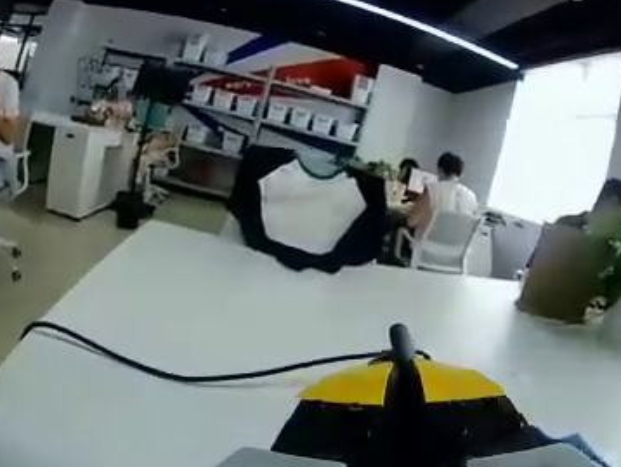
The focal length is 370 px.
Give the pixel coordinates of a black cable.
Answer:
(189, 379)

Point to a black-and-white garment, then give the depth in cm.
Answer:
[306, 212], 106.6 cm

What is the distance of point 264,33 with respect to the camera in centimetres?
481.1

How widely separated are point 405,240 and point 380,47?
11.463 ft

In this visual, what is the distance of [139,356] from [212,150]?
478.3 cm

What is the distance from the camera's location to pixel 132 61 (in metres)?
4.616

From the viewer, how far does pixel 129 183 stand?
3.693 m

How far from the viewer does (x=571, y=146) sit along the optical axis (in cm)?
271.0

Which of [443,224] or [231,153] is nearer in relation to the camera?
[443,224]

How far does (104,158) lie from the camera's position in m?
3.090

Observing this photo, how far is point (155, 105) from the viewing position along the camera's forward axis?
3307mm

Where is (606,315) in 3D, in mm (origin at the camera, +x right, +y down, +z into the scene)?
(749, 242, 705)

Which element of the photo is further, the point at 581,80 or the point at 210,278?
the point at 581,80

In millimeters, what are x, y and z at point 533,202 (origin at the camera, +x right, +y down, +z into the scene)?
(2232, -292, 3175)

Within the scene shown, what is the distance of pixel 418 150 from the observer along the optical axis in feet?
16.904

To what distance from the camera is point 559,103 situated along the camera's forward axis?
9.568 feet

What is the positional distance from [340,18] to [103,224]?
3.812 metres

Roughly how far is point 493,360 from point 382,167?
2697 millimetres

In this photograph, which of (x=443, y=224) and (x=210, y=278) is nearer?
(x=210, y=278)
